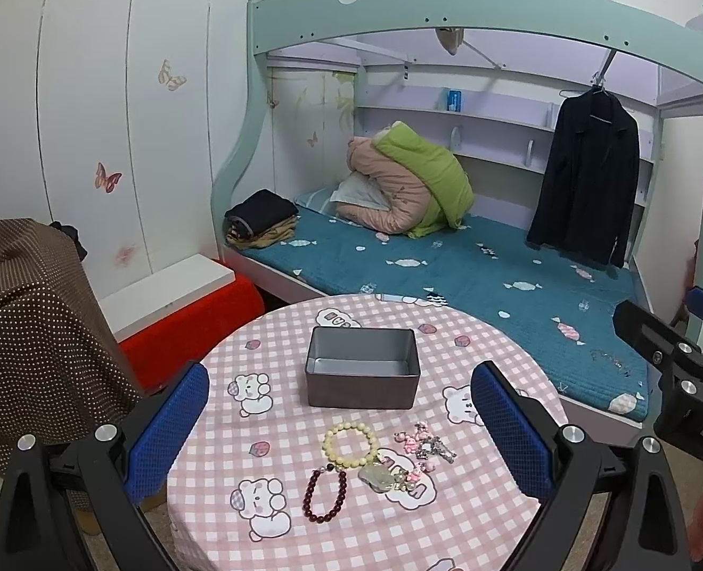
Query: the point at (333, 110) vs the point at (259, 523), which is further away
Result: The point at (333, 110).
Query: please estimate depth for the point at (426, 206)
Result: 1.5 metres.
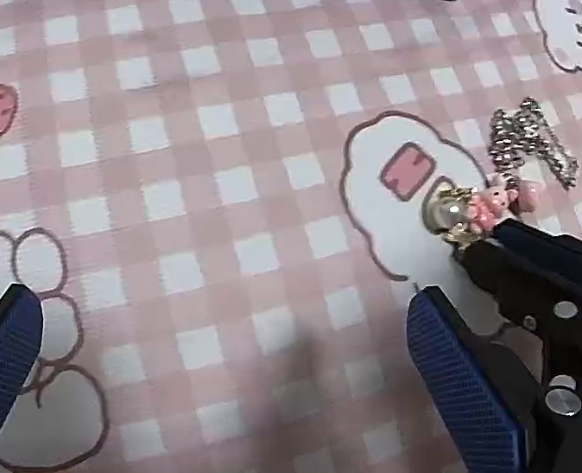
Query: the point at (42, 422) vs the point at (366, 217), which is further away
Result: The point at (366, 217).
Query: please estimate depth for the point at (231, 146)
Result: 0.2 metres.
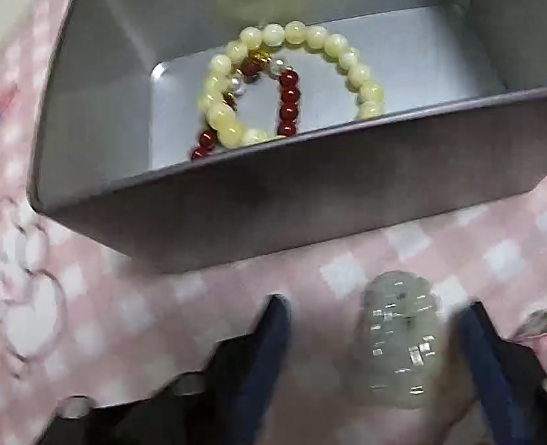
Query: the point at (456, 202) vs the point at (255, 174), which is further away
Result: The point at (456, 202).
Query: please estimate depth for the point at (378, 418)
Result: 0.1 metres.
